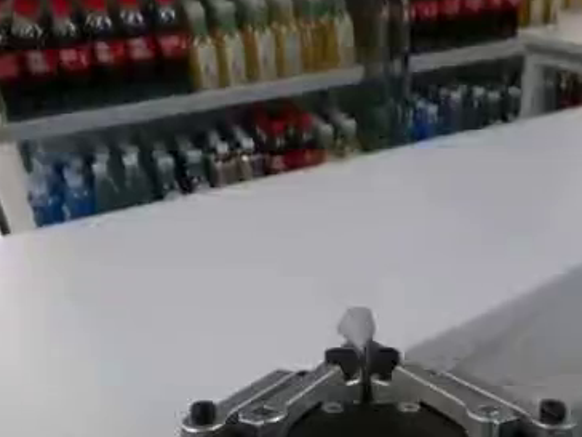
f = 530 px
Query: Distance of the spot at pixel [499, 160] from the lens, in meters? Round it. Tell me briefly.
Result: From the viewpoint of this photo, the spot at pixel [499, 160] is 0.59 meters away.
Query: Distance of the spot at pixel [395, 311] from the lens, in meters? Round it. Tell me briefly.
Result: From the viewpoint of this photo, the spot at pixel [395, 311] is 0.37 meters away.
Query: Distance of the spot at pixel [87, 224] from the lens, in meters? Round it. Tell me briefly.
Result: From the viewpoint of this photo, the spot at pixel [87, 224] is 0.55 meters away.
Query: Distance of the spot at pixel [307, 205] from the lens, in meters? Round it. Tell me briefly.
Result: From the viewpoint of this photo, the spot at pixel [307, 205] is 0.54 meters away.
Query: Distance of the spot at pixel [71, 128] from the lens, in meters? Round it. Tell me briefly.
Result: From the viewpoint of this photo, the spot at pixel [71, 128] is 1.23 meters away.
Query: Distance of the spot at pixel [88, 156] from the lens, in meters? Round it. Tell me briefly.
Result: From the viewpoint of this photo, the spot at pixel [88, 156] is 1.43 meters away.
